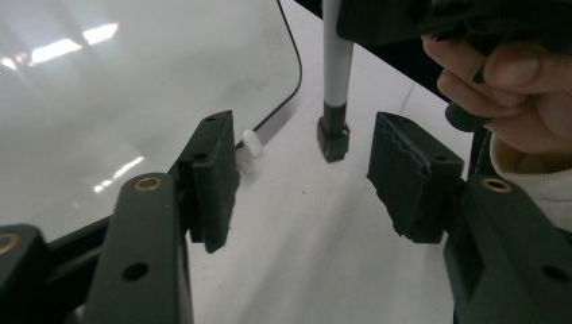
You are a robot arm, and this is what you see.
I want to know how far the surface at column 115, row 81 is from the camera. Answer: The surface at column 115, row 81 sits about 149 mm away.
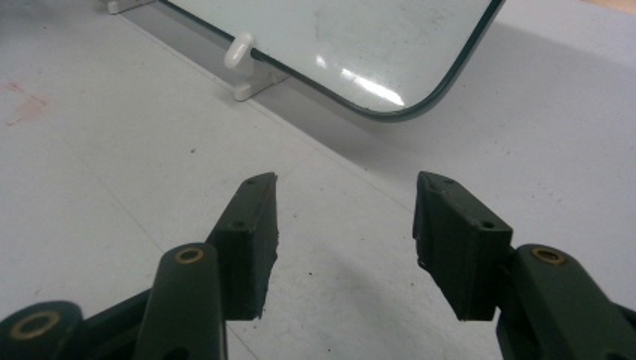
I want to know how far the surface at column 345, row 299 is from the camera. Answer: The surface at column 345, row 299 sits about 134 mm away.
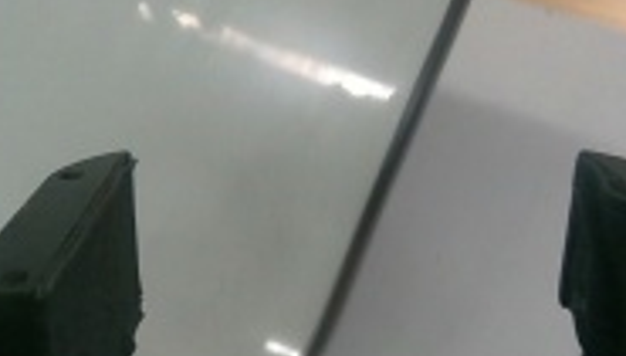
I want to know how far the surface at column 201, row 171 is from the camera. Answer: The surface at column 201, row 171 sits about 206 mm away.
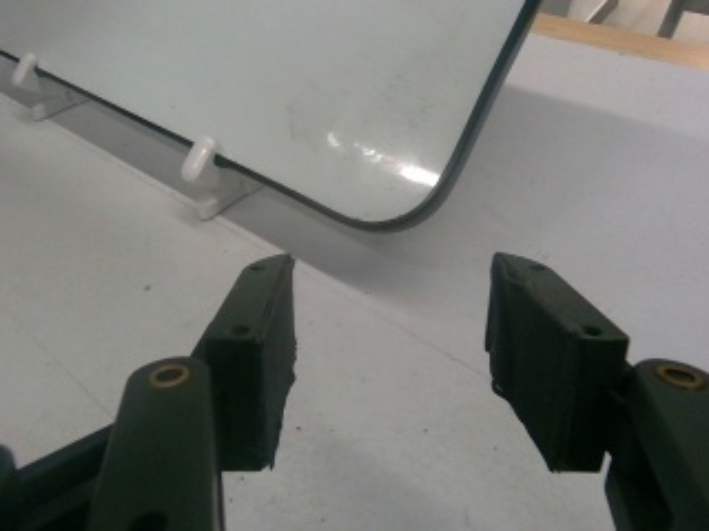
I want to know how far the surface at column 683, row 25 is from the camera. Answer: The surface at column 683, row 25 sits about 1665 mm away.
